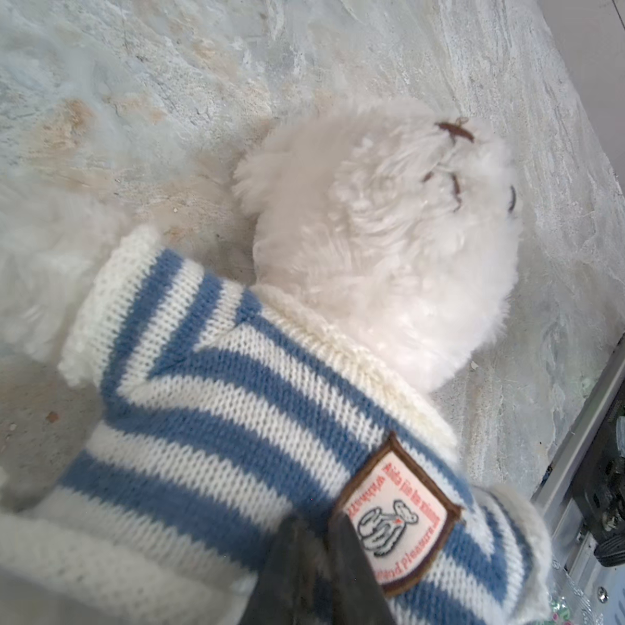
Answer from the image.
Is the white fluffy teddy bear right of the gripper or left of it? left
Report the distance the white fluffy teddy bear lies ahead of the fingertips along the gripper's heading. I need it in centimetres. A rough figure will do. Approximately 1 centimetre.
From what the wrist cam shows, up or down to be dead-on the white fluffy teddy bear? Up, in the camera frame.
